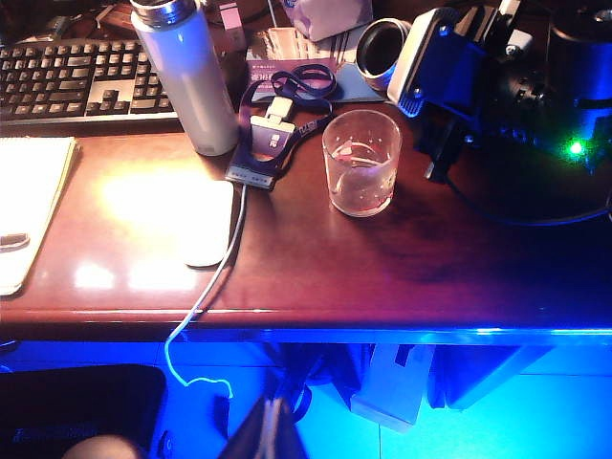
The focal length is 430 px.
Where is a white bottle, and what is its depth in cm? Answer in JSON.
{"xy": [186, 77], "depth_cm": 45.4}
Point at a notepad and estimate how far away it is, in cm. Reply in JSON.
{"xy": [29, 191], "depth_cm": 53.5}
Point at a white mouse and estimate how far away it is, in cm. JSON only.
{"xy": [207, 223], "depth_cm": 49.6}
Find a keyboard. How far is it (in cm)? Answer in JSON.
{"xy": [77, 77], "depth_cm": 60.5}
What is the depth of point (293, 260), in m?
0.47
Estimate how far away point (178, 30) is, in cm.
41.2
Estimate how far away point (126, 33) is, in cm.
68.0
